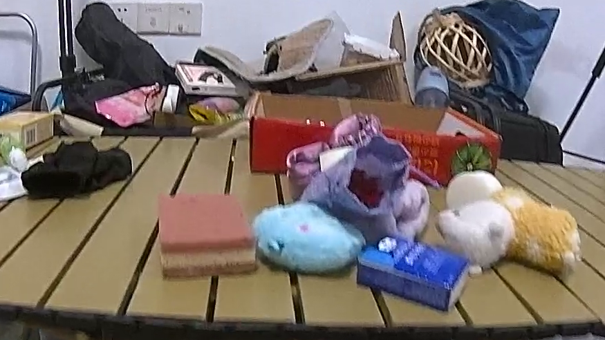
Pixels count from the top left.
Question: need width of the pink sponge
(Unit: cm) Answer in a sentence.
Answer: The pink sponge is roughly 7 centimeters across.

